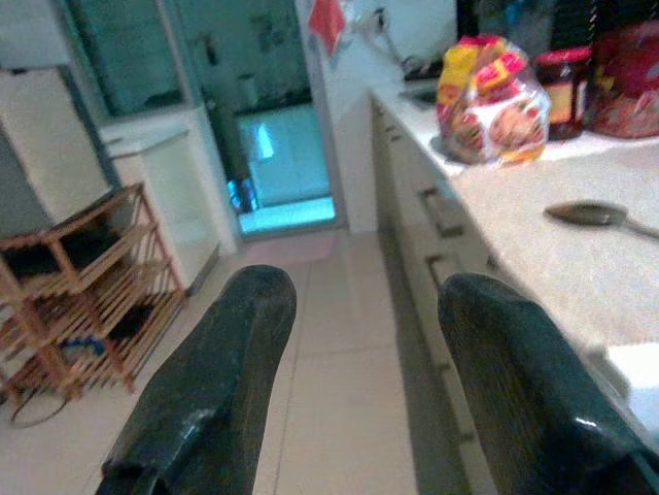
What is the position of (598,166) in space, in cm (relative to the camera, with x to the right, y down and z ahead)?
(28.2, -8.8, 44.5)

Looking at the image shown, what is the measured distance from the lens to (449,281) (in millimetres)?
105

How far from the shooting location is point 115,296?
137.4 centimetres

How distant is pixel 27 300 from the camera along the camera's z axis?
117.3cm

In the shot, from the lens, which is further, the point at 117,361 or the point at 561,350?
the point at 117,361

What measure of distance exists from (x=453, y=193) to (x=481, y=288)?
39.1cm

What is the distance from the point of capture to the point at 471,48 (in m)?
0.51

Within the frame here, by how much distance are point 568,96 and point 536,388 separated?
1.887 ft

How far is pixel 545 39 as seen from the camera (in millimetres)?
558

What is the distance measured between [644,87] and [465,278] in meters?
0.53

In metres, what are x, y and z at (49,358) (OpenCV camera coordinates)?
(-0.851, 0.328, 1.251)

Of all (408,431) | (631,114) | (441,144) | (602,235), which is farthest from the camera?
(408,431)

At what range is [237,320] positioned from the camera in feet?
0.24

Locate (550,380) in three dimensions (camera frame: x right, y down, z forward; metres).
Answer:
(0.031, 0.019, 0.061)

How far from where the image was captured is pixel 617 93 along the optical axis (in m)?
0.49

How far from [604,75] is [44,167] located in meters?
1.21

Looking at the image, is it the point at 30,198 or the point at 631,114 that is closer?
the point at 631,114

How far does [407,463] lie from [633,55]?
0.86 meters

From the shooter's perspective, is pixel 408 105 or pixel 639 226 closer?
pixel 639 226

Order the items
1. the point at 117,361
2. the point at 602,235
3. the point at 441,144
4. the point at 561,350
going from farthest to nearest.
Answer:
the point at 117,361, the point at 441,144, the point at 602,235, the point at 561,350

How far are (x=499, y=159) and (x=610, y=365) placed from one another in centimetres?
33.1

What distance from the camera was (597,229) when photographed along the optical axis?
32.7cm

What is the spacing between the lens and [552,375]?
6.1 centimetres
